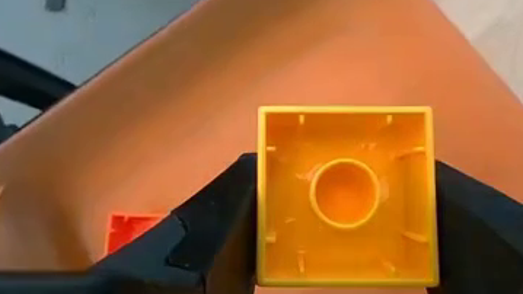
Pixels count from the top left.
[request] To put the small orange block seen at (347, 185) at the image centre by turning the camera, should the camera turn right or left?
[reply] Right
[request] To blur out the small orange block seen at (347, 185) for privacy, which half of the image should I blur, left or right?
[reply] Right
